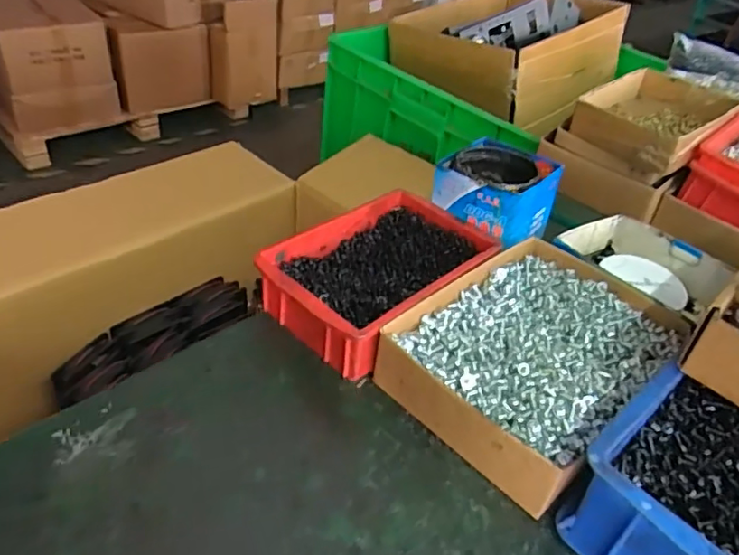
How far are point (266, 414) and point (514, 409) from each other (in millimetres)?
182

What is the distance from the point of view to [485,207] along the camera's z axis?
55.7 cm

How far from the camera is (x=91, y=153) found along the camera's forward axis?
2.29 metres

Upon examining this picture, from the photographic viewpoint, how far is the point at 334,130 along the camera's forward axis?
111.2 centimetres

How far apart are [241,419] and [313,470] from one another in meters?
0.07

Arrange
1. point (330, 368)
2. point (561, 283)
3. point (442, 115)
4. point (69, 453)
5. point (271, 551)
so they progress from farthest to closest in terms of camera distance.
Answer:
point (442, 115) → point (561, 283) → point (330, 368) → point (69, 453) → point (271, 551)

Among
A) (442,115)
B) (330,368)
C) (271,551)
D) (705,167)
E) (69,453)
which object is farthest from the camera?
(442,115)

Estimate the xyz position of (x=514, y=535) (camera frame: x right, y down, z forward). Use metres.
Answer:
(0.095, 0.168, 0.383)

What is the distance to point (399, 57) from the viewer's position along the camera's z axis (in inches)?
43.71

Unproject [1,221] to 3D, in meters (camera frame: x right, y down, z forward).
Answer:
(-0.488, -0.074, 0.779)

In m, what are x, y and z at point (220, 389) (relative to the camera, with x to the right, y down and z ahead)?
(-0.115, 0.086, 0.454)

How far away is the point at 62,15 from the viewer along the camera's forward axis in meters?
2.32

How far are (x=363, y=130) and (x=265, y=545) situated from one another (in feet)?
2.69

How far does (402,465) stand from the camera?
1.369 feet

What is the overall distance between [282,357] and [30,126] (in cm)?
213.5

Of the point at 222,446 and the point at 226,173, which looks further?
the point at 226,173

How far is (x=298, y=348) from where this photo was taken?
49.5 centimetres

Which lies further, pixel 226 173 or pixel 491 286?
pixel 226 173

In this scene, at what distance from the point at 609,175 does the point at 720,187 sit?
0.398 ft

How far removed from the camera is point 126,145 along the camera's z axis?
2405mm

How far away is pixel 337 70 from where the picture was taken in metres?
1.07

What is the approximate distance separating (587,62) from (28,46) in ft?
6.27

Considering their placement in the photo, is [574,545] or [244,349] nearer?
[574,545]
